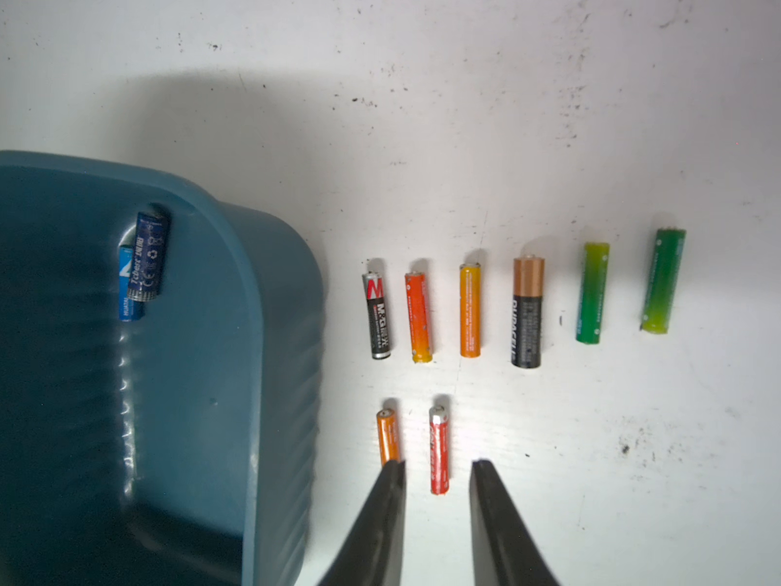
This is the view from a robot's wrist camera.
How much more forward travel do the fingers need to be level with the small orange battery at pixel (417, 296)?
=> 8.2 cm
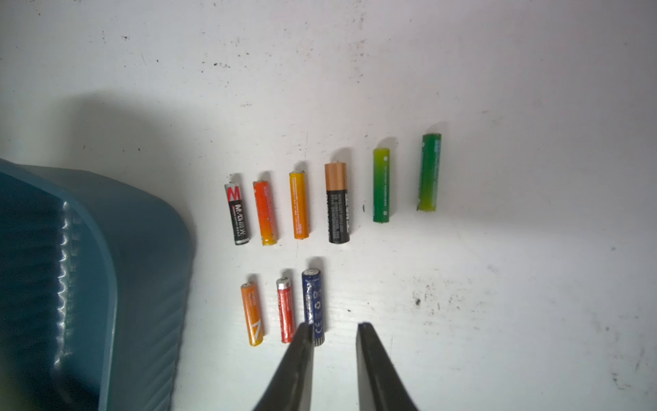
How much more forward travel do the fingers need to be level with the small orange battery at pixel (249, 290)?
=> 6.3 cm
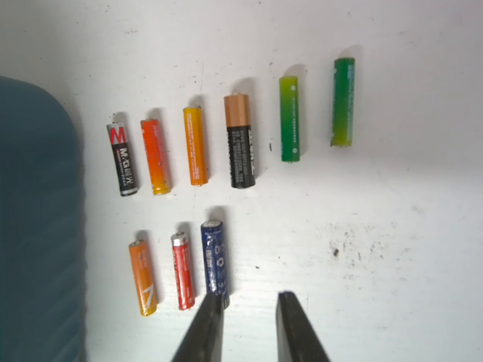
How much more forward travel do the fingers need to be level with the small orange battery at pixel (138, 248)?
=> 6.3 cm
